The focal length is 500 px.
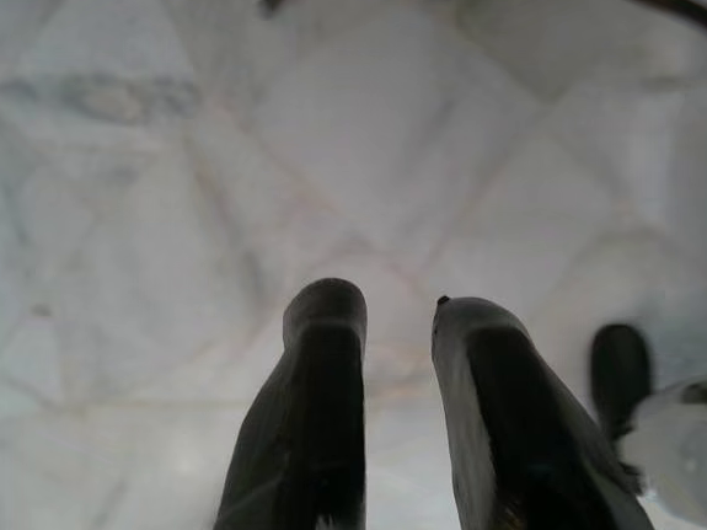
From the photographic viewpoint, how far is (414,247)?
0.642 metres

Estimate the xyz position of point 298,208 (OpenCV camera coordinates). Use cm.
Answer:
(-7.5, -7.6, 67.7)

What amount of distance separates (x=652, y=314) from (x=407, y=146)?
359 millimetres

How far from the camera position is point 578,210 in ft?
1.989

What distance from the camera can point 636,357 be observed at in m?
0.561

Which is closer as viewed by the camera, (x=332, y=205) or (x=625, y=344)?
(x=625, y=344)

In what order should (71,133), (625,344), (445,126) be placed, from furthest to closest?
(71,133)
(445,126)
(625,344)

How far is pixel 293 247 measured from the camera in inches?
26.56

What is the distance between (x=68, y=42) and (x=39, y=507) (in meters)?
0.734

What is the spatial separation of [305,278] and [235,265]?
103 millimetres

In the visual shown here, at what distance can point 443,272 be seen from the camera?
0.633 meters

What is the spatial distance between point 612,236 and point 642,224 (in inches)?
1.43

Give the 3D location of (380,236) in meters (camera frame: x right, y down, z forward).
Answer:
(0.035, -0.037, 0.652)

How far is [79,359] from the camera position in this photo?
761mm

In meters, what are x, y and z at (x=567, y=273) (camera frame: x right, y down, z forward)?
(0.259, 0.010, 0.605)

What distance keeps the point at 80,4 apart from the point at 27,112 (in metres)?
0.196

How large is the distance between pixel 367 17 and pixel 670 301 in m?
0.548

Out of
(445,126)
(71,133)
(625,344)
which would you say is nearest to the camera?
(625,344)

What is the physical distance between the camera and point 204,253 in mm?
705

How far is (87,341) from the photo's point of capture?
2.486ft

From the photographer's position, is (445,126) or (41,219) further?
(41,219)

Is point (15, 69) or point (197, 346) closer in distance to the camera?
point (197, 346)

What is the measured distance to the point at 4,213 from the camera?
813mm
